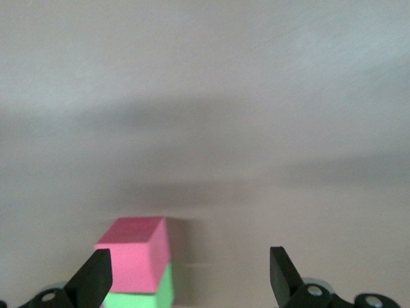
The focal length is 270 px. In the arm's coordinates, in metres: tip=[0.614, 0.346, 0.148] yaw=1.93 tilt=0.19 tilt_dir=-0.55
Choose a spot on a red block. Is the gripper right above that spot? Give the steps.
Red block: pixel (135, 254)
Going straight down, the gripper lands at: (218, 175)
Gap right in the picture ≈ -0.078 m
Gap up in the picture ≈ -0.067 m
Picture right, in the arm's axes = (cos(yaw), sin(yaw)) = (cos(1.93), sin(1.93)) = (-0.352, 0.936)
Picture up, in the arm's axes = (-sin(yaw), cos(yaw)) = (-0.936, -0.352)
Move = gap right * picture right + gap up * picture up = -0.078 * (-0.352, 0.936) + (-0.067) * (-0.936, -0.352) = (0.090, -0.049) m
New position = tip + move = (0.614, 0.346) + (0.090, -0.049) = (0.704, 0.297) m
Length of the move = sqrt(0.090^2 + (-0.049)^2) = 0.102 m
Lined up (within 0.02 m)? 0.102 >= 0.02, so no
